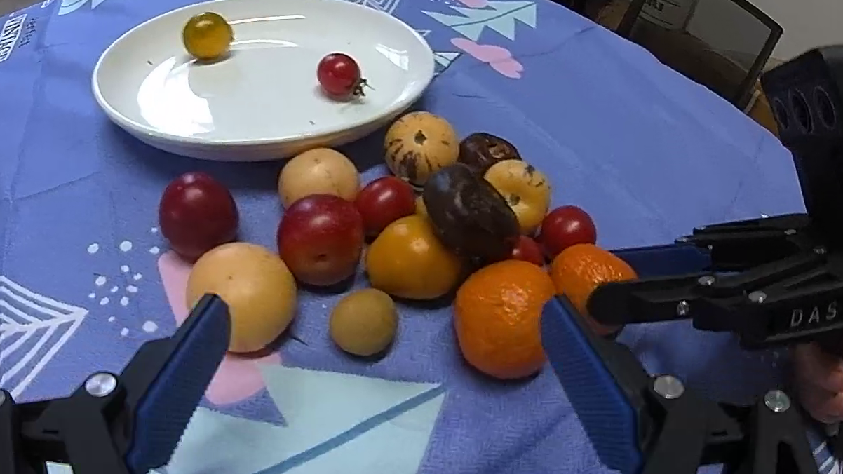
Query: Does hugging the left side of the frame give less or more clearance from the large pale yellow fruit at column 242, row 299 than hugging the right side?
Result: less
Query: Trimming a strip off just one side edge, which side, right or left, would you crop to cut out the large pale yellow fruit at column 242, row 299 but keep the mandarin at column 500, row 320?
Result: left
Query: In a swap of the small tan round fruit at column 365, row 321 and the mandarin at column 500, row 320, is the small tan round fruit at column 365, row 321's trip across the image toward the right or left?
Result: right
